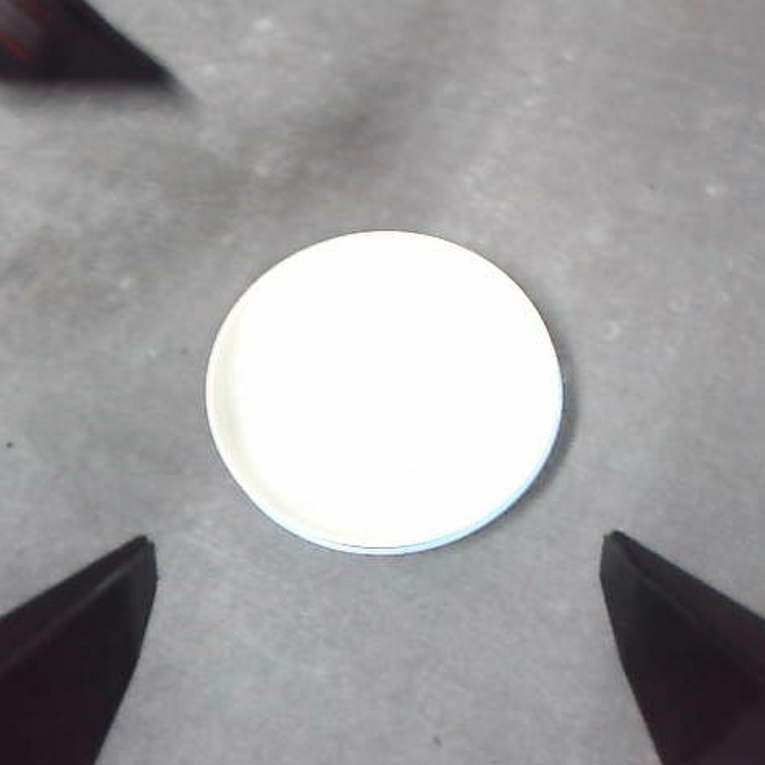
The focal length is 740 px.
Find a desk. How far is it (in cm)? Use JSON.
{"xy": [726, 205], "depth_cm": 50.1}
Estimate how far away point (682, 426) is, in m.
0.425
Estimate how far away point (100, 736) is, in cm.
10.4
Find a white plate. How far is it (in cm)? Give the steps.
Position in the image: (382, 392)
Endpoints: (216, 449), (551, 337)
Size in the image = sqrt((551 - 216)^2 + (449 - 337)^2) = 353 px
Actual size ≈ 20.4 cm
Distance from the camera = focal length * actual size / size in the image = 740 * 20.4 / 353 = 42.8 cm
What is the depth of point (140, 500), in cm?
44.0
